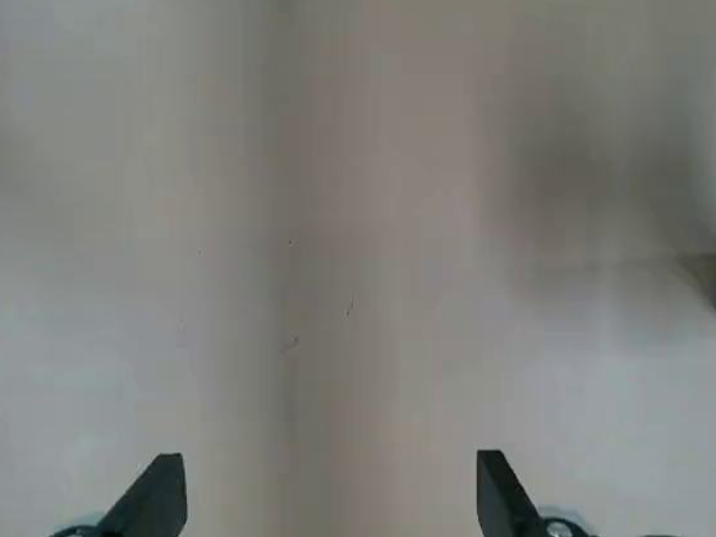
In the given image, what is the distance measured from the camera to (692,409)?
545 mm

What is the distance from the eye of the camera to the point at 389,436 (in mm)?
557

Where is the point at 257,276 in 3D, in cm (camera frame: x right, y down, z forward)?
(-11.2, 1.0, 55.4)

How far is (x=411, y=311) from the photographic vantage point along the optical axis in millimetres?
551

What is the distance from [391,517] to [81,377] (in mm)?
391

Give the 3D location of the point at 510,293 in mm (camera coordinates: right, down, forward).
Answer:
(169, 28, 547)

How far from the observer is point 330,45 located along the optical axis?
0.541 metres

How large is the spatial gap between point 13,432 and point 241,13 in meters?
0.542

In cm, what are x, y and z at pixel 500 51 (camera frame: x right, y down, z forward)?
(15.4, -23.4, 53.6)

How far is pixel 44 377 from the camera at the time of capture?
0.565 m

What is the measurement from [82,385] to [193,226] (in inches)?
8.85

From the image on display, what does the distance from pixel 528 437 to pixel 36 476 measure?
57.0 cm

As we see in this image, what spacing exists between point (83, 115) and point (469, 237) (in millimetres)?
448

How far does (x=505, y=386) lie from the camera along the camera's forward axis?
551 mm

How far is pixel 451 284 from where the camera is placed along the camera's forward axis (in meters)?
0.548

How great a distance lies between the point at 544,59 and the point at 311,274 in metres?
0.344

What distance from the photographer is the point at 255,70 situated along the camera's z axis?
1.788ft

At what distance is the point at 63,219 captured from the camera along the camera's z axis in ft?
1.829
